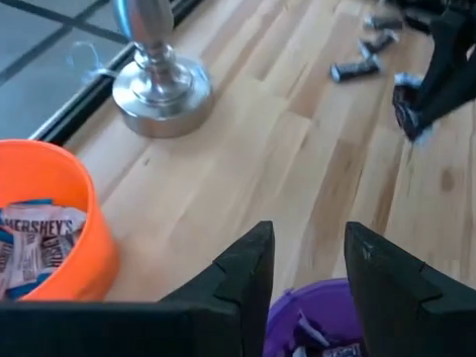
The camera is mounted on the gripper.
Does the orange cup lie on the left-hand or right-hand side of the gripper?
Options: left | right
left
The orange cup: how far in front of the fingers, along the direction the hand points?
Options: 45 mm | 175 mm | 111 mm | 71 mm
175 mm
